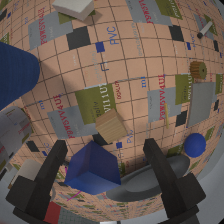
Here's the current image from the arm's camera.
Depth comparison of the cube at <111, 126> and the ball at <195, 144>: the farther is the ball.
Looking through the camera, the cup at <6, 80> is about 1.9 inches away.
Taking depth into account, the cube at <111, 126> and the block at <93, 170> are 2.4 inches apart.
